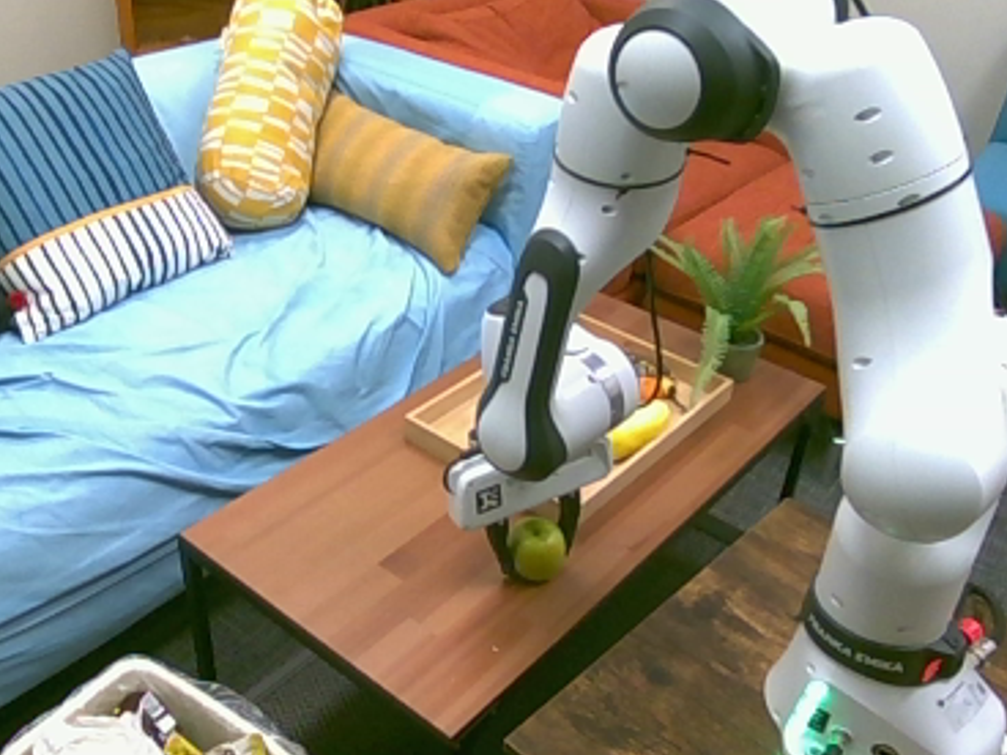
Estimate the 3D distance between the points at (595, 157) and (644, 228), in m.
0.078
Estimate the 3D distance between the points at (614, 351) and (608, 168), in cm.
23.2
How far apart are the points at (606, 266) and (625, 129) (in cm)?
11.7
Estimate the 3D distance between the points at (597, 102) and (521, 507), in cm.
49.6
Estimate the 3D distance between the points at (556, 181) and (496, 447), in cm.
25.8
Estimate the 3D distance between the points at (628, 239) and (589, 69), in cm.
14.4
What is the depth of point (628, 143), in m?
0.881
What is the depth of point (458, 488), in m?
1.182
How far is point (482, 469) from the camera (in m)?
1.185
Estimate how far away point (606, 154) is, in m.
0.894
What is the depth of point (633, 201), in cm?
91.2
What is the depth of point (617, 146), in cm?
88.6
